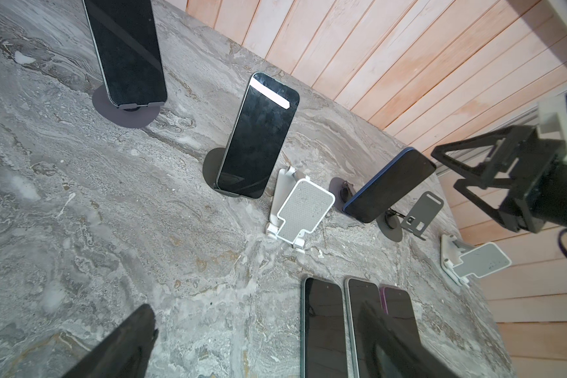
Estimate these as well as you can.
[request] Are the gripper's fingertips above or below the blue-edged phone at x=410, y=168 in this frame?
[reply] below
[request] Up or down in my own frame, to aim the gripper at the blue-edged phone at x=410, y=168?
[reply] down
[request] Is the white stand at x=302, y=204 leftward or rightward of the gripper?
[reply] right
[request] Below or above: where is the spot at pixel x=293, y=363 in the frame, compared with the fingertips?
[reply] below
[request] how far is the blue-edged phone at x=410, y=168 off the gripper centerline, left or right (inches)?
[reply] 10.0 inches right
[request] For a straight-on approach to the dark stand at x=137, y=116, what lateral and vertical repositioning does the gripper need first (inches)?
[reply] 6.7 inches left, 1.3 inches up
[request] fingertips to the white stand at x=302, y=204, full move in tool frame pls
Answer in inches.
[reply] 2.8 inches right, 2.9 inches down, 8.4 inches forward
